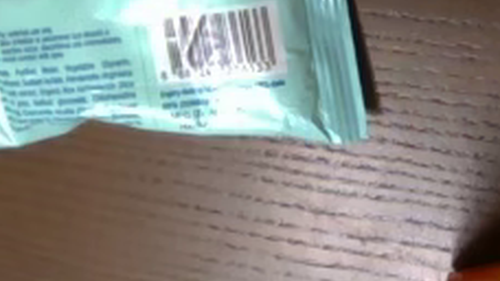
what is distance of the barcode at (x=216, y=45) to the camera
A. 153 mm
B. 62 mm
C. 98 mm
A. 153 mm

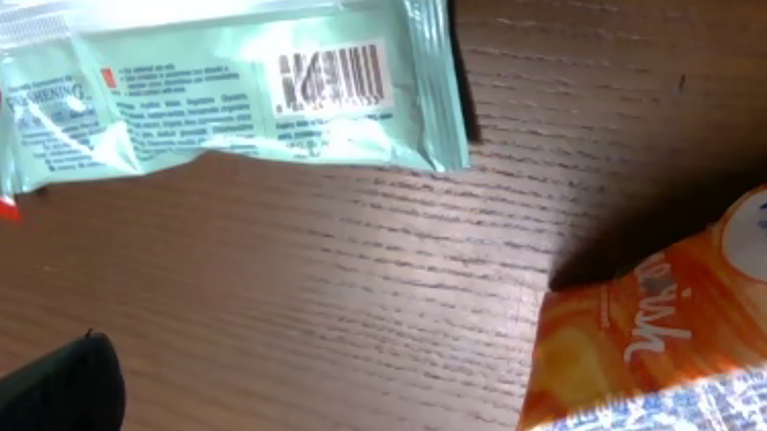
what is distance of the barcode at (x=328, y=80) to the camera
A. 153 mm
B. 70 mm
A. 153 mm

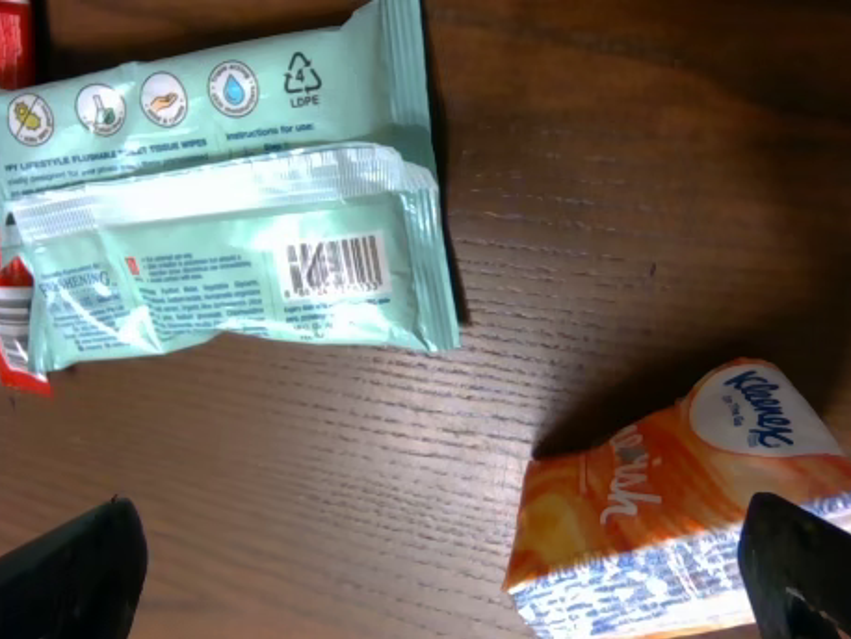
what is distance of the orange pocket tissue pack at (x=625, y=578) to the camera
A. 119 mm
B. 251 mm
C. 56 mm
A. 119 mm

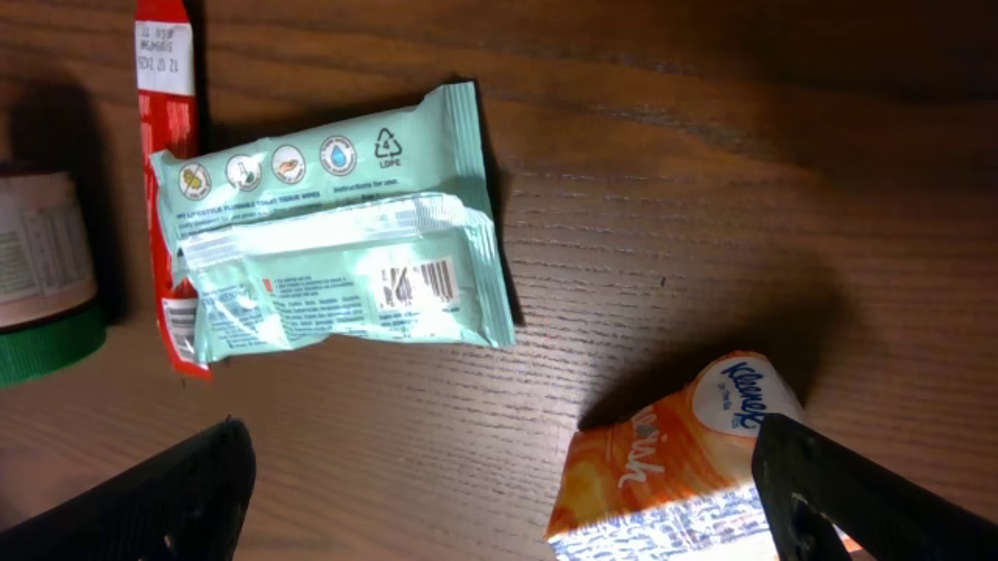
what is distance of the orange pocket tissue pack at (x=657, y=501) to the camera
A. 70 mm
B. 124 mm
B. 124 mm

